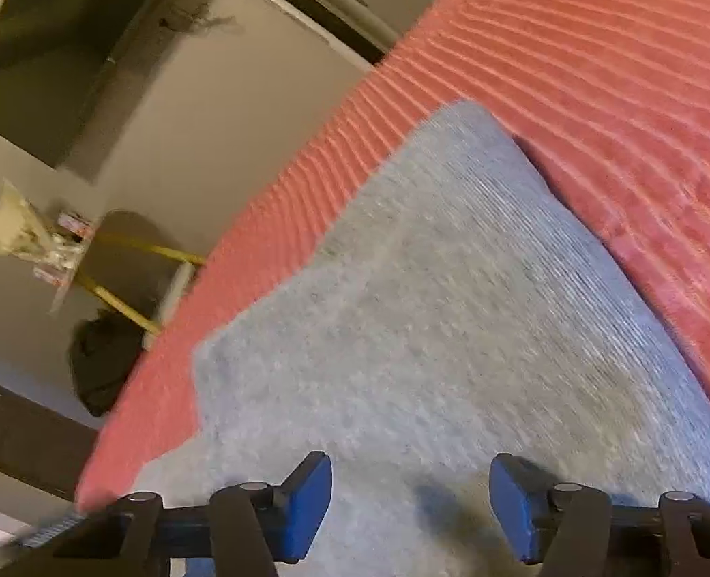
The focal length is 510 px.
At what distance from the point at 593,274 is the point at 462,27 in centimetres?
33.3

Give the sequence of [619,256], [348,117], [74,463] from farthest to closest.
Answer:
[74,463], [348,117], [619,256]

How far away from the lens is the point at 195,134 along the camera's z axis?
174.4 cm

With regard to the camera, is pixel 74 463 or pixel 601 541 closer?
pixel 601 541

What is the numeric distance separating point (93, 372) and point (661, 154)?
1.98m

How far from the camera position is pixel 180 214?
1.90m

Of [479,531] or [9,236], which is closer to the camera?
[479,531]

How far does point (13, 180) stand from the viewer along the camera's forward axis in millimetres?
1688

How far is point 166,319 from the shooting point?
5.830 feet

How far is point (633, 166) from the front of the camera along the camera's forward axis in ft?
0.62

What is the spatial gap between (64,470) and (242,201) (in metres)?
1.96

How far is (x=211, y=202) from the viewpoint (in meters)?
1.89

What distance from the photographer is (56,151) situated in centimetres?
160.2

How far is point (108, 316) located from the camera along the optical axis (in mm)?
1904

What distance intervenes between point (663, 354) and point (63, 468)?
3.15 metres

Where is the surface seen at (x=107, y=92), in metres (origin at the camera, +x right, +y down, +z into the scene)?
(-0.898, -0.720, 1.593)

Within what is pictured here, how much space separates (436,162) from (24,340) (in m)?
2.47

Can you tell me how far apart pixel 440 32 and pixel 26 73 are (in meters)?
1.66

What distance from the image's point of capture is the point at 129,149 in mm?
1731

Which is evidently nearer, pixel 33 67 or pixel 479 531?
pixel 479 531

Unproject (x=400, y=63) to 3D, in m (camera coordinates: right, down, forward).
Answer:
(0.040, -0.224, 0.471)

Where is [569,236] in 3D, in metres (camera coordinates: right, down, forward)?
(0.079, -0.021, 0.178)

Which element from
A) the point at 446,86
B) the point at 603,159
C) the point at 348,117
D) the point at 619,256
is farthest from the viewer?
the point at 348,117
